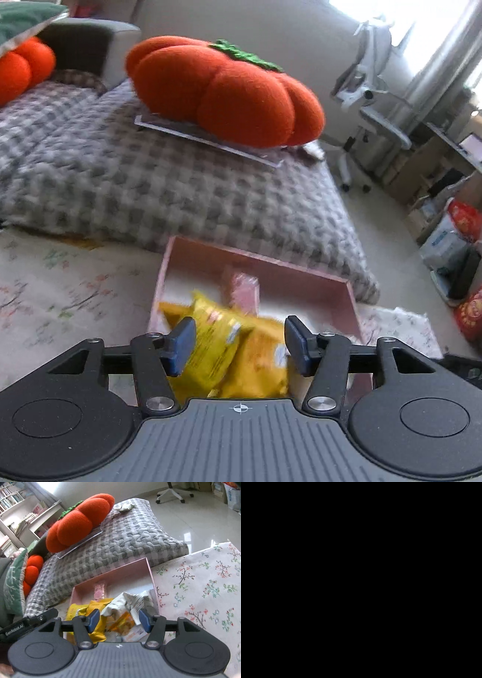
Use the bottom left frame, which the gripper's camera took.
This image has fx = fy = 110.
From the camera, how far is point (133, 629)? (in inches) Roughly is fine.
~8 inches.

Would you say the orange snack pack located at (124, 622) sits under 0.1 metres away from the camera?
No.

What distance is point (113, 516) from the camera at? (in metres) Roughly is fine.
~0.47 metres.

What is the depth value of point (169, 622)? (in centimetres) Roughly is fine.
~8 centimetres.

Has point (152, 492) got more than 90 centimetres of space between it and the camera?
Yes.

